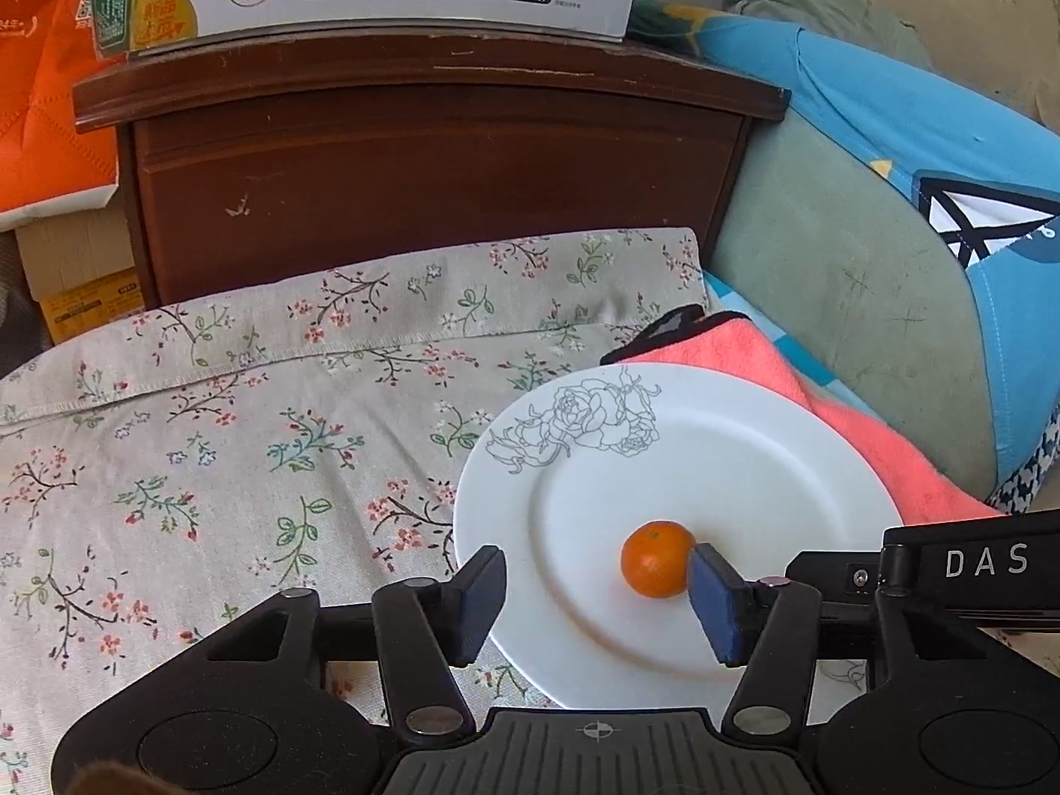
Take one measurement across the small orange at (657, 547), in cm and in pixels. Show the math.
True span ≈ 2.9 cm
Edge pixels: (647, 597), (663, 520)
Span in the image = √((663 - 647)² + (597 - 520)²) = 79 px
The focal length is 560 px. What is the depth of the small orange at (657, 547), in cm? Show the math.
Distance = focal length · true span / span in the image = 560 · 2.9 / 79 = 20.6 cm
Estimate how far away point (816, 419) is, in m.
0.286
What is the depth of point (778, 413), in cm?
29.0
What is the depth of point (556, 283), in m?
0.356
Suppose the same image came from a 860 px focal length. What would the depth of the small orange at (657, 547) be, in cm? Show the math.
Distance = focal length · true span / span in the image = 860 · 2.9 / 79 = 31.6 cm
